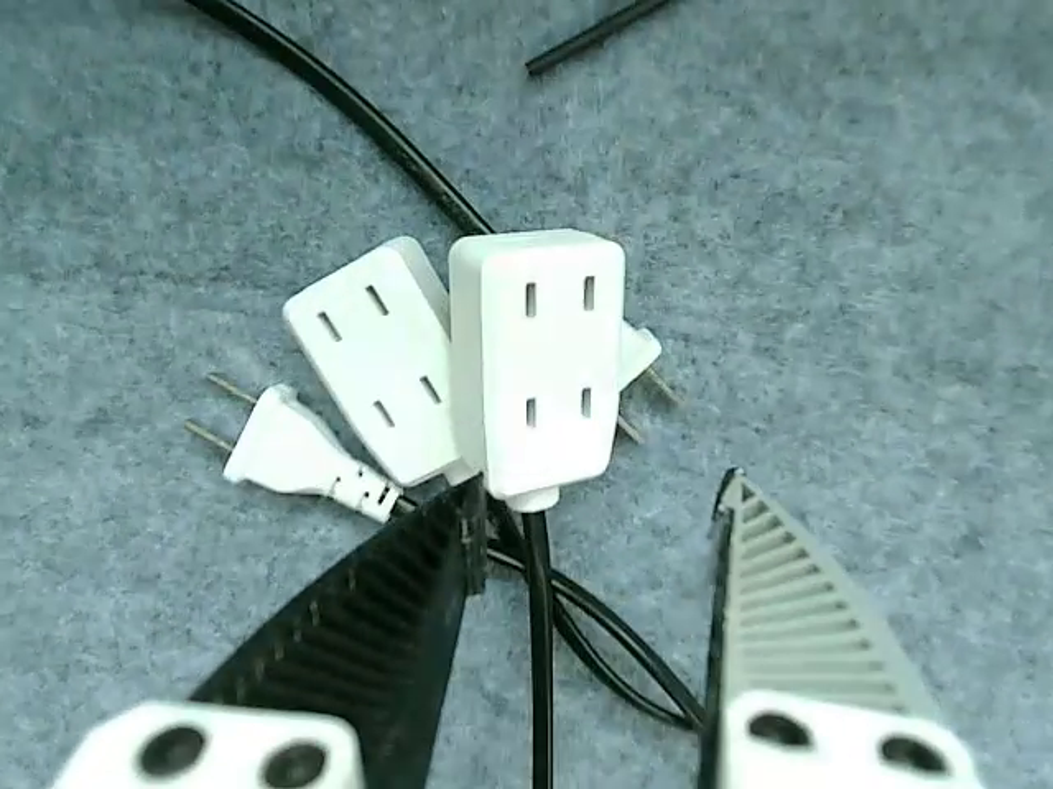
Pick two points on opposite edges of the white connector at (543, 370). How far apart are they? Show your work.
Actual size: about 3.3 cm
Edge pixels: (453, 370), (617, 370)
Size in pixels = 617 - 453 = 164 px
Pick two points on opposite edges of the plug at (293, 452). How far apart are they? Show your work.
Actual size: about 2.0 cm
Edge pixels: (283, 492), (306, 408)
Size in pixels = sqrt((306 - 283)^2 + (492 - 408)^2) = 87 px
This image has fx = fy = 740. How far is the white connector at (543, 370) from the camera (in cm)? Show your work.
Depth = focal length * actual size / size in pixels = 740 * 3.3 / 164 = 14.9 cm
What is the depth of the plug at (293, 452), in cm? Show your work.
Depth = focal length * actual size / size in pixels = 740 * 2.0 / 87 = 17.0 cm
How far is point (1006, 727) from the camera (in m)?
0.192
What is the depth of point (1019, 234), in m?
0.162
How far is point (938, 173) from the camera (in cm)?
15.9
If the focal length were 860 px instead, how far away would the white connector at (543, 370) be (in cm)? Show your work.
Depth = focal length * actual size / size in pixels = 860 * 3.3 / 164 = 17.3 cm
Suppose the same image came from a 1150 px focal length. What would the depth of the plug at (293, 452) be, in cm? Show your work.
Depth = focal length * actual size / size in pixels = 1150 * 2.0 / 87 = 26.4 cm
